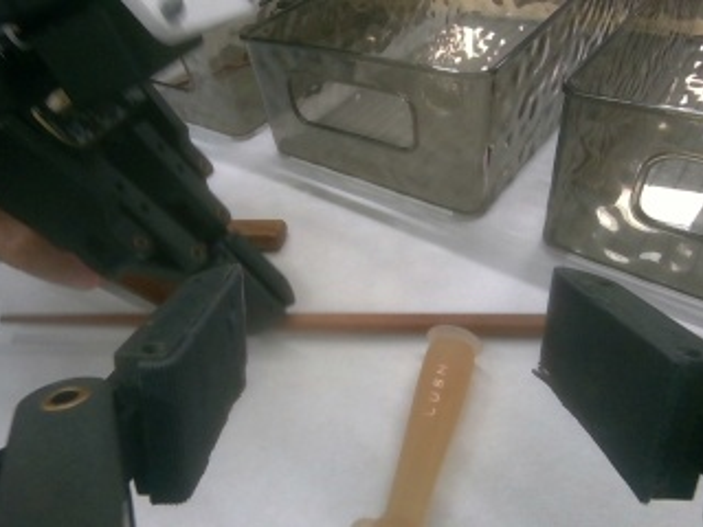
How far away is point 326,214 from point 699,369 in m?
0.216

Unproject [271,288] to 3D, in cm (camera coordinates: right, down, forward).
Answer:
(-3.4, 1.1, 20.3)

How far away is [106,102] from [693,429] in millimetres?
162

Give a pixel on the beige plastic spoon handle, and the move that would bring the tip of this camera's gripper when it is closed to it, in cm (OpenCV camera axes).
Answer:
(431, 418), offset (1.9, 4.7, 5.4)

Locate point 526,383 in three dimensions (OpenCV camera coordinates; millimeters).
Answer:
(65, 44, 177)

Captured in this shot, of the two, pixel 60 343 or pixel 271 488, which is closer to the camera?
pixel 271 488

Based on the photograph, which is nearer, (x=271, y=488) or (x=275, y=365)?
(x=271, y=488)

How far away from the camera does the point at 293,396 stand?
188mm

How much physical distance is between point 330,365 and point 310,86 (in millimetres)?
150

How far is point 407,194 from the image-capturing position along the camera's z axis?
10.27 inches

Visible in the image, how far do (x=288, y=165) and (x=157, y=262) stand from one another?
0.156 m

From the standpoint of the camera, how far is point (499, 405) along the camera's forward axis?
17.3 centimetres

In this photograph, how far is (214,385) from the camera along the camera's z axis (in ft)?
0.267

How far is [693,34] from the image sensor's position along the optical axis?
0.343 m

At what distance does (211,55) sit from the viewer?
296 mm

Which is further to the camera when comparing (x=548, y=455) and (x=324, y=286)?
(x=324, y=286)

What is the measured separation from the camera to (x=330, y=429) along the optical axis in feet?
0.577

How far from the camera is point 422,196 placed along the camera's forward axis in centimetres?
25.3
